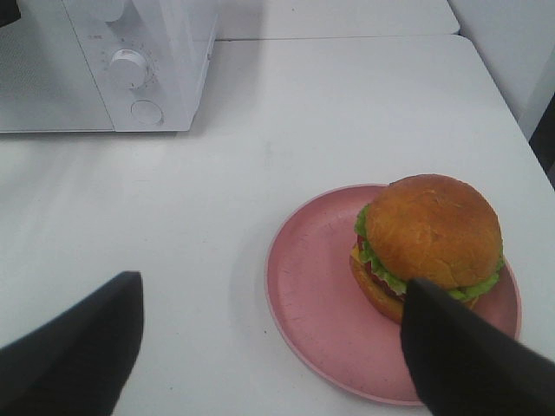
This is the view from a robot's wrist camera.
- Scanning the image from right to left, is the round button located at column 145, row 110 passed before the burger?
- No
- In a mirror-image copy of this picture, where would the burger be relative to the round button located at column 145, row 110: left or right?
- Left
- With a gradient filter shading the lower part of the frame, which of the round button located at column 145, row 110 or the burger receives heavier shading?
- The burger
